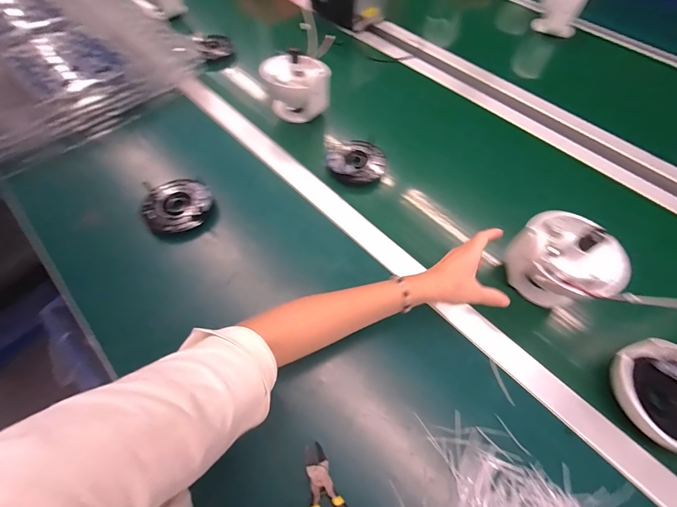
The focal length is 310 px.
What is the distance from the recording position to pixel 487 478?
0.33 m

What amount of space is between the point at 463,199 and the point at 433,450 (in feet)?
2.88

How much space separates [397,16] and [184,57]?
52.35 inches

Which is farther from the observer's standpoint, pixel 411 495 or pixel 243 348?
pixel 411 495

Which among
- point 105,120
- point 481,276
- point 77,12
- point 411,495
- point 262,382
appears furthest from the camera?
point 77,12

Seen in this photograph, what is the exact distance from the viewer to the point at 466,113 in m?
0.96

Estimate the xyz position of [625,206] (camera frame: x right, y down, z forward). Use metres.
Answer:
(0.676, -0.112, 0.733)

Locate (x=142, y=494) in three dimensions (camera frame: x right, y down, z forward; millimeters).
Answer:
(-98, 120, 155)

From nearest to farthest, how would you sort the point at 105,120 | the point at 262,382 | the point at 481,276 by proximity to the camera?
the point at 262,382
the point at 481,276
the point at 105,120

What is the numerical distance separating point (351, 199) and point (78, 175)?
476 mm

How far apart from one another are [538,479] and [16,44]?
3.693 ft

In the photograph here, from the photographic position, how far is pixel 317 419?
1.136 feet

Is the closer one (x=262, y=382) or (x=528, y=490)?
(x=262, y=382)

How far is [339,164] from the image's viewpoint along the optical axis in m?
0.53

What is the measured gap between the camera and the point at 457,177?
1.05 meters

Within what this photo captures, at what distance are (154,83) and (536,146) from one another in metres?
0.96

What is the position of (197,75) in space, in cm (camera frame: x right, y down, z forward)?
(-29.5, -37.4, 65.4)

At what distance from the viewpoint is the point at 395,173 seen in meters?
1.12

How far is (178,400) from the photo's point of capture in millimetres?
192

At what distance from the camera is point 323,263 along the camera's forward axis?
0.47 metres

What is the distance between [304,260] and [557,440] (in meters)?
0.38

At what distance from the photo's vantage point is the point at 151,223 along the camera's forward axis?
1.536ft
